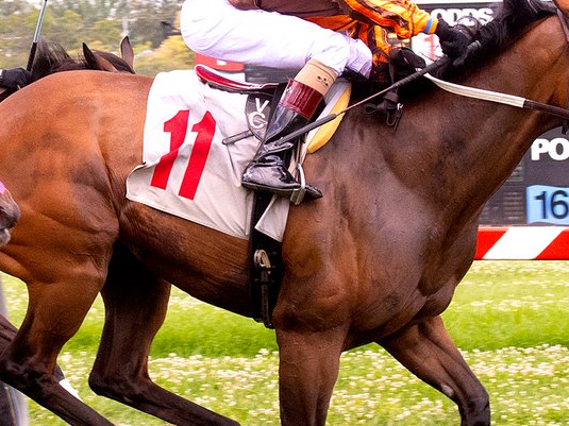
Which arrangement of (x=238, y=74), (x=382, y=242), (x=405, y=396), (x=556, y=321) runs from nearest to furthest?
(x=382, y=242), (x=238, y=74), (x=405, y=396), (x=556, y=321)

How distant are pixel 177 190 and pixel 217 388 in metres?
5.85

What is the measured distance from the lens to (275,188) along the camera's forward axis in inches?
374

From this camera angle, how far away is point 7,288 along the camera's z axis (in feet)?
82.2

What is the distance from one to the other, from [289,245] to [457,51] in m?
0.93

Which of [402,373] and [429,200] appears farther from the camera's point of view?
[402,373]

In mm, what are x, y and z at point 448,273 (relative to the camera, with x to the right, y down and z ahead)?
(545, 202, 9917)

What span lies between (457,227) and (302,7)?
1.11 meters

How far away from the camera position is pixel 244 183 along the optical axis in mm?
9650

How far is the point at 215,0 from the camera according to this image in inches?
421

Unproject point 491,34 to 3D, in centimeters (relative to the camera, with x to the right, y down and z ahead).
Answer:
(69, -60, 997)

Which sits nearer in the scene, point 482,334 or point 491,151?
point 491,151

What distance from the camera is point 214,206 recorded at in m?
9.91

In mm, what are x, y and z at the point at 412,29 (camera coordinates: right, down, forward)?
(424, -612, 9886)

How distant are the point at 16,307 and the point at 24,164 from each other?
1062 cm

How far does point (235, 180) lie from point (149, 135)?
0.39 metres

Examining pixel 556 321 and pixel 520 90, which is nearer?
pixel 520 90

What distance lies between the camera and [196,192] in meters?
9.96

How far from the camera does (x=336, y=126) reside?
9.97 metres

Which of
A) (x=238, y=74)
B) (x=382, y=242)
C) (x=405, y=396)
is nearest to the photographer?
(x=382, y=242)

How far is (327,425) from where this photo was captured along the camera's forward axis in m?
14.7

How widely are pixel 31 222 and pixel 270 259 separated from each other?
108 centimetres

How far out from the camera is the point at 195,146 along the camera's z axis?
32.8 feet
